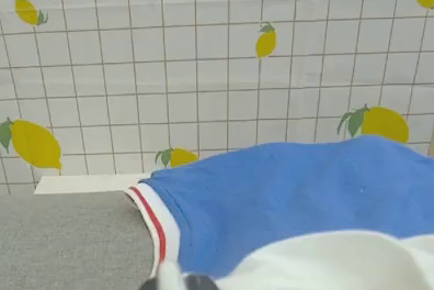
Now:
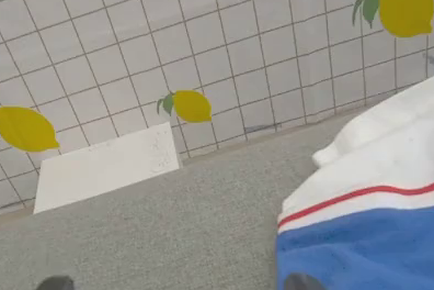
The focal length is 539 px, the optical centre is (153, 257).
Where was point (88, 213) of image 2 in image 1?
[74, 198]
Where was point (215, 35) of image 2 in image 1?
[220, 111]
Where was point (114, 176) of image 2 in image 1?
hidden
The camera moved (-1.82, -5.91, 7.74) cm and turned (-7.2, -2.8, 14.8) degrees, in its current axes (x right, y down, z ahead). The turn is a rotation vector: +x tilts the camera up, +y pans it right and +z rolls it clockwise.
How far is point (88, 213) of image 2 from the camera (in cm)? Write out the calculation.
Match in image 1: (74, 198)
Lens distortion: small
Without the rotation = (74, 198) rotated by (7.2, 2.8, -14.8) degrees = (78, 149)
Parallax in y = 149 - 213 = -64 px
Pixels from centre = 149 - 257 = -108 px
Depth = (focal length · move down - pixels from centre · move ahead) / parallax = (539 · (-5.91) - (-108) · 7.74) / (-64) = (-3185.49 - (-835.92)) / (-64) = -2349.57 / (-64) = 36.7 cm
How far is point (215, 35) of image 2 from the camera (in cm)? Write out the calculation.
Match in image 1: (220, 111)
Lens distortion: small
Without the rotation = (220, 111) rotated by (7.2, 2.8, -14.8) degrees = (200, 18)
Parallax in y = 18 - 35 = -17 px
Pixels from centre = 18 - 257 = -239 px
Depth = (focal length · move down - pixels from centre · move ahead) / parallax = (539 · (-5.91) - (-239) · 7.74) / (-17) = (-3185.49 - (-1849.86)) / (-17) = -1335.63 / (-17) = 78.6 cm
